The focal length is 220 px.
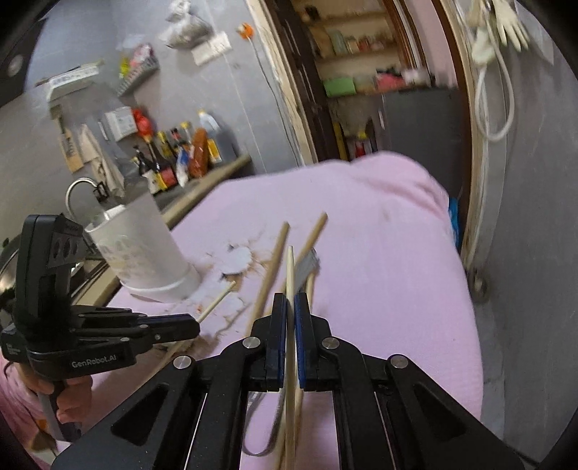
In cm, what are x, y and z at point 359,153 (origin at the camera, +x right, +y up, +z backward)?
(57.3, 69.0, -157.7)

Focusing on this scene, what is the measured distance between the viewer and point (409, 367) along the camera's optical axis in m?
0.06

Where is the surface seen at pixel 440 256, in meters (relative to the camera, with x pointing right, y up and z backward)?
(0.145, -0.014, -0.173)

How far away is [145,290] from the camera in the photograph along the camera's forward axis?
24.4 centimetres

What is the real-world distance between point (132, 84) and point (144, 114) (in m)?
0.20

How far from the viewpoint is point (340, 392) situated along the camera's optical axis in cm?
5.5

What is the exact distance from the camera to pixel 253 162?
34.34 inches

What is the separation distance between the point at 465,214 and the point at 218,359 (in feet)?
3.85

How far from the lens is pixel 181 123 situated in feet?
2.72

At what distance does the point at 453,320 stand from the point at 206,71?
100.9 centimetres

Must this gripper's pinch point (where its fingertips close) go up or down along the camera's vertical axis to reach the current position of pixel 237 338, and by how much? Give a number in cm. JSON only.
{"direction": "down", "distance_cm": 5.0}

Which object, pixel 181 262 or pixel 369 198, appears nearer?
pixel 181 262

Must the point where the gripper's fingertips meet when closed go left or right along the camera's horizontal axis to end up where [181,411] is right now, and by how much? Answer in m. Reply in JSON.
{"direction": "left", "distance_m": 0.032}

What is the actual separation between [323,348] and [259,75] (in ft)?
2.83

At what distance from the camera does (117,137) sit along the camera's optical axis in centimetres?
71.1

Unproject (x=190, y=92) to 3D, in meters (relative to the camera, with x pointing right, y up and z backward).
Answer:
(-0.407, 0.631, -0.724)

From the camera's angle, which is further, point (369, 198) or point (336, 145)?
point (336, 145)

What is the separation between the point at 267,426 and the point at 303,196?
31.8cm

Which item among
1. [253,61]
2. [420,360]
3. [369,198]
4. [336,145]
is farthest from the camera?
[336,145]

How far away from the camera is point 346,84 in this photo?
143.7 centimetres

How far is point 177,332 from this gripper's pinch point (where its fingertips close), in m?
0.10

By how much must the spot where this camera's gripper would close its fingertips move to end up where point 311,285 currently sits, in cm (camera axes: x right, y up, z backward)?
(2.2, -0.3, -6.9)

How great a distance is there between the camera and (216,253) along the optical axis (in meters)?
0.30

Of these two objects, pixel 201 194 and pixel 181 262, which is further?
pixel 201 194

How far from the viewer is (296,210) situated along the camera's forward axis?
0.33 meters

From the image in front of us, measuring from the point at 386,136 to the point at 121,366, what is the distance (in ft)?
4.24

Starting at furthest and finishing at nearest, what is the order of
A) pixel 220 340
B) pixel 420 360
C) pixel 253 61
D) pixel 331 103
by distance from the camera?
pixel 331 103 > pixel 253 61 > pixel 220 340 > pixel 420 360
